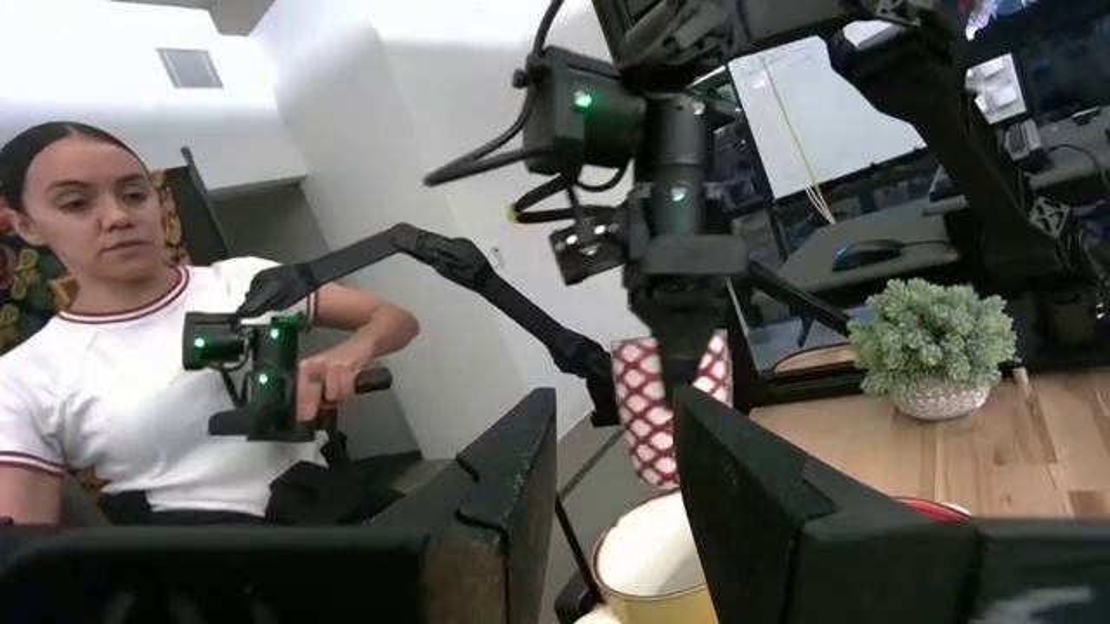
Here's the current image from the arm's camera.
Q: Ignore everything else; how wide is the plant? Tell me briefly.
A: About 10.1 centimeters, judging by the image.
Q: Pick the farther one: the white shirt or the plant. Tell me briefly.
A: Probably the white shirt.
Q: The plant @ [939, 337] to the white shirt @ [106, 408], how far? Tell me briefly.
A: Just about 94.1 centimeters.
